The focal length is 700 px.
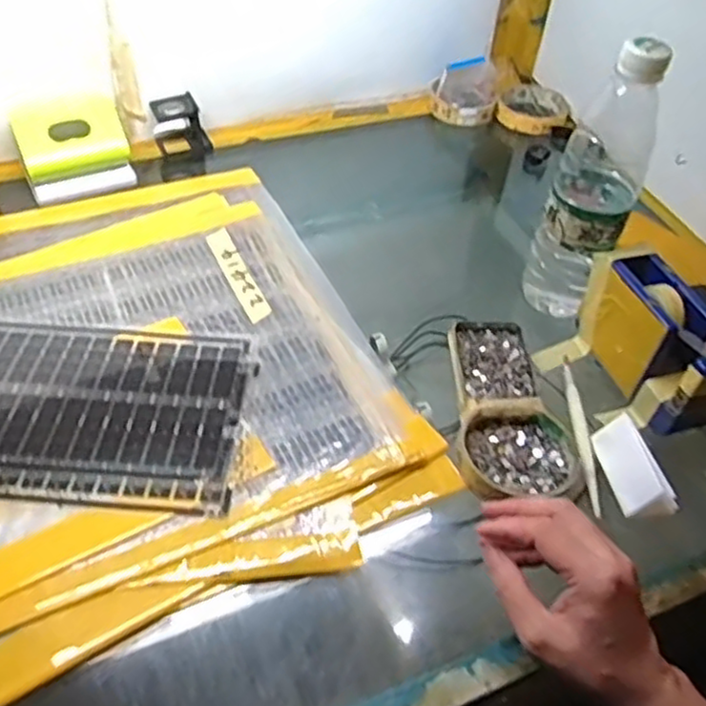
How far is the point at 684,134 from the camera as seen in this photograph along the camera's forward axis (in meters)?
0.700

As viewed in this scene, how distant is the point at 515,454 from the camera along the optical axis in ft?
1.658

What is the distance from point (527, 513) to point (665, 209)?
472mm

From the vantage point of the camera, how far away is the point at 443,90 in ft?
2.787

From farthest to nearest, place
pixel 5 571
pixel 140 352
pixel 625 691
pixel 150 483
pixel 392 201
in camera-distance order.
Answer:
pixel 392 201, pixel 140 352, pixel 150 483, pixel 5 571, pixel 625 691

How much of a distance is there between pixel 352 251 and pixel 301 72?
0.310 meters

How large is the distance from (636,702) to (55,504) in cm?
36.9

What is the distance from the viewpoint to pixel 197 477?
476 mm

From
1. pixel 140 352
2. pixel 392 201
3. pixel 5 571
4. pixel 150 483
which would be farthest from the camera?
pixel 392 201

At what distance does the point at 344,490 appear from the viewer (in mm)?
476

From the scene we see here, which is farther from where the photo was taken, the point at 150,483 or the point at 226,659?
the point at 150,483

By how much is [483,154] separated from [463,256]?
164 millimetres

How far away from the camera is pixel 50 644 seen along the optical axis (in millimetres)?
401

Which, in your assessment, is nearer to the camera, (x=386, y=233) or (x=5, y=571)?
(x=5, y=571)

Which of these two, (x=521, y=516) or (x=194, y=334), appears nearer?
(x=521, y=516)

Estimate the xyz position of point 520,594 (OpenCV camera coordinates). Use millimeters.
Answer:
(97, 140, 405)

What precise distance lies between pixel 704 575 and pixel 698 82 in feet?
1.512

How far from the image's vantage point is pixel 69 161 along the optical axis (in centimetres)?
69.4

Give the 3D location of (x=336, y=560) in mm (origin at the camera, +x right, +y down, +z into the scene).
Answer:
(-11, 131, 443)

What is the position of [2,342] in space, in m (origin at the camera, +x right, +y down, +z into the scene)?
(-0.278, -0.008, 0.555)

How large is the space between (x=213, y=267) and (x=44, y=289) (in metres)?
0.144

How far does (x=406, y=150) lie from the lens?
100.5cm

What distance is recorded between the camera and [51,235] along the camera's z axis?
660 millimetres
